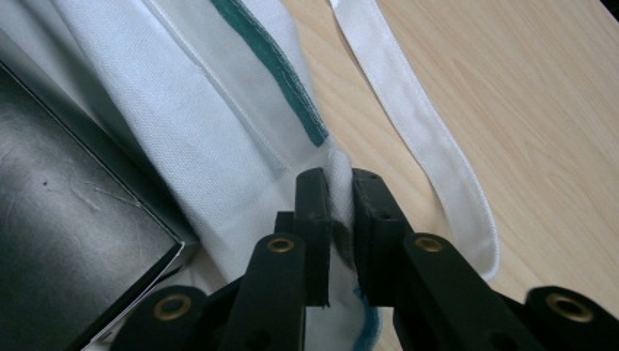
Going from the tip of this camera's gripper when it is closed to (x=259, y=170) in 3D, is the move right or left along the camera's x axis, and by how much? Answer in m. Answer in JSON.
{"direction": "left", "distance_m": 0.031}

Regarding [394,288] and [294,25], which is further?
[294,25]

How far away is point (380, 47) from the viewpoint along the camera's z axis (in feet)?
0.623

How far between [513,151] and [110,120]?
229 millimetres

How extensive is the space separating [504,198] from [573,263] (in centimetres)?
6.1

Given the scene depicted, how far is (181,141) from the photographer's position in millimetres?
122

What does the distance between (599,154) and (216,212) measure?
26.4 cm

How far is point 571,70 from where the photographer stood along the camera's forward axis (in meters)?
0.235

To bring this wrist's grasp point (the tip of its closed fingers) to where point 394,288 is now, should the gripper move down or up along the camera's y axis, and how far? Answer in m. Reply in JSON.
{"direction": "down", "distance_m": 0.021}

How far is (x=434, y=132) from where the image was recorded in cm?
18.7

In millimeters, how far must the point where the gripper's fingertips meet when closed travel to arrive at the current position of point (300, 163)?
42

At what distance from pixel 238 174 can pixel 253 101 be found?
3.9cm

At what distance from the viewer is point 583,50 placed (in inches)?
9.55

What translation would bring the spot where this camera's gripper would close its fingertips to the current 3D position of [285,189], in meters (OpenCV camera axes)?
(-0.019, 0.000, 0.031)

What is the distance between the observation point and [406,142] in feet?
0.606

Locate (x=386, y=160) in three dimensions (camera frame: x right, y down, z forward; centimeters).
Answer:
(4.4, -0.8, 18.0)

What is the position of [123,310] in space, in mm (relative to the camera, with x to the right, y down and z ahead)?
(-50, 37, 86)

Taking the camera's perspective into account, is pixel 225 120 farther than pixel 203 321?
Yes

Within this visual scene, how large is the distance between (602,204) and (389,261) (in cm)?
22.5

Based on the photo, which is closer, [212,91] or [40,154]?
[40,154]

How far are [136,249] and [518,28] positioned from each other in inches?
10.95

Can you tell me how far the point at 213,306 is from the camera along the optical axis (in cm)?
6.1

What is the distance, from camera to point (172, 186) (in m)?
0.113

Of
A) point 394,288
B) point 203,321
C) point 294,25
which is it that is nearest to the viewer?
point 203,321

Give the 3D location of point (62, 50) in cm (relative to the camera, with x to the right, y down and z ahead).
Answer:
(-10.9, -5.5, 13.9)

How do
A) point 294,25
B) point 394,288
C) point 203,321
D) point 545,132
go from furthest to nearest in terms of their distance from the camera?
point 545,132 → point 294,25 → point 394,288 → point 203,321

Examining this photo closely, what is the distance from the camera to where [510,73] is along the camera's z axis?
21.9cm
